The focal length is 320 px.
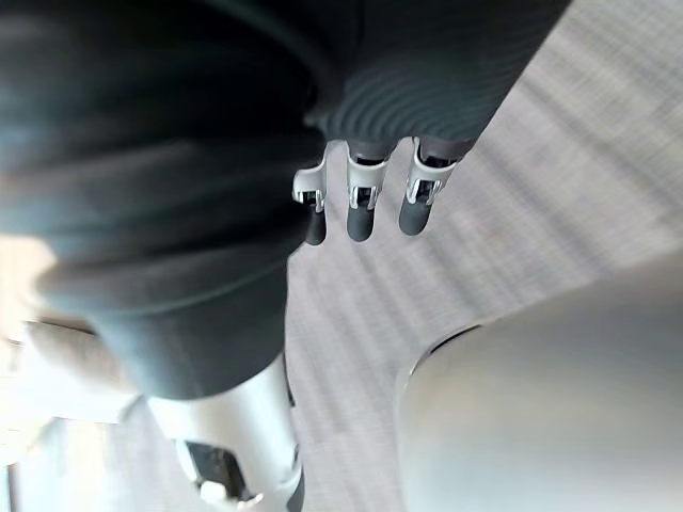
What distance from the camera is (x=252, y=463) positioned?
73 mm

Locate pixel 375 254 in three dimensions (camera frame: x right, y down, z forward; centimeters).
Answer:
(8.6, -3.0, 67.3)

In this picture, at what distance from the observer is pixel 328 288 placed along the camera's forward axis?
0.727 m

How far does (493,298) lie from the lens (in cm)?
54.1

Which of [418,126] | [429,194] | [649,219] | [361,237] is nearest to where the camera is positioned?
[418,126]

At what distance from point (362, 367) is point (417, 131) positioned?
2.024 ft

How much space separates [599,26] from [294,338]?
0.801 meters

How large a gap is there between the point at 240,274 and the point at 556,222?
582 mm

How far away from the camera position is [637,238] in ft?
1.472

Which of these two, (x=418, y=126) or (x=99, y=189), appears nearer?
(x=99, y=189)

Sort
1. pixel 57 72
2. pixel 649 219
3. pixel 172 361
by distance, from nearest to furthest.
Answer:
pixel 57 72
pixel 172 361
pixel 649 219

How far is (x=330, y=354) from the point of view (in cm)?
70.1

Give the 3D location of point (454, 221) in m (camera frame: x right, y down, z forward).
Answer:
(0.220, -0.087, 0.592)

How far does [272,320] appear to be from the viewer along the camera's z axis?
0.238 feet

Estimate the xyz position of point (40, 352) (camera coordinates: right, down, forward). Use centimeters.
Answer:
(-84.4, 24.1, 91.7)

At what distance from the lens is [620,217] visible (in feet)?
1.518

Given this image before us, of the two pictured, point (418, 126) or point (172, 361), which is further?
point (418, 126)

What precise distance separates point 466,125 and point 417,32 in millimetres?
37

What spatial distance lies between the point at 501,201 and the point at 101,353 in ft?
3.881

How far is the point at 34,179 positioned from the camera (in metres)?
0.045

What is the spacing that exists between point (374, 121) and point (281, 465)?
89 millimetres

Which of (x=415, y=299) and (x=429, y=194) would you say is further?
(x=415, y=299)

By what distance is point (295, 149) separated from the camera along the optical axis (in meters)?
0.062
